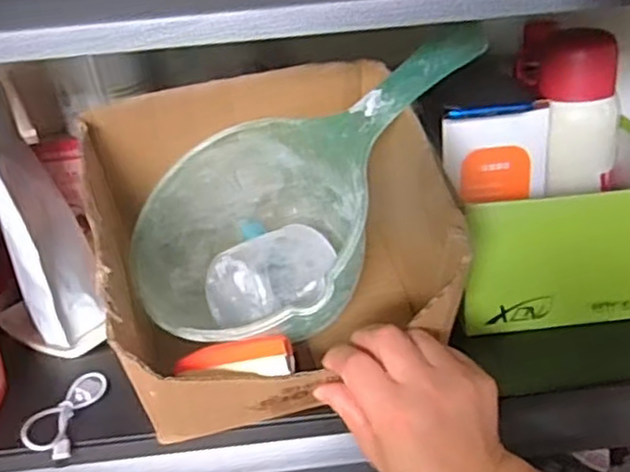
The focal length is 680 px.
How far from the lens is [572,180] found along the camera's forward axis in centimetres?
60.3

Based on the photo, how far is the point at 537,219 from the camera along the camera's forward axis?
1.543 ft

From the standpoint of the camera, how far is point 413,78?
1.411 feet

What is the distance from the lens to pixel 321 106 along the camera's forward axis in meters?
0.479

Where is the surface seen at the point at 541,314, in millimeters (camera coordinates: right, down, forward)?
(172, 61, 499)

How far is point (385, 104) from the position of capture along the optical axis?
16.86 inches

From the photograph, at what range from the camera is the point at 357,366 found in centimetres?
36.0

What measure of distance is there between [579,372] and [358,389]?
233mm

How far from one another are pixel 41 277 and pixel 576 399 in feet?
1.304

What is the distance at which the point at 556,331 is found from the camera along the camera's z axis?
0.507 metres

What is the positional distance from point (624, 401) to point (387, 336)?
7.49 inches

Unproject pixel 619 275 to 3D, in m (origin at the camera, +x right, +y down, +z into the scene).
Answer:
(0.224, 0.030, 0.485)

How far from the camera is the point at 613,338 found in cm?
50.5

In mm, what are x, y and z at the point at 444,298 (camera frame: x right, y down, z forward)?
(75, 37, 381)

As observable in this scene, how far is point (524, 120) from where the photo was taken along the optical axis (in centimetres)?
56.3

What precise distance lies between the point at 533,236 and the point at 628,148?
20.4 cm
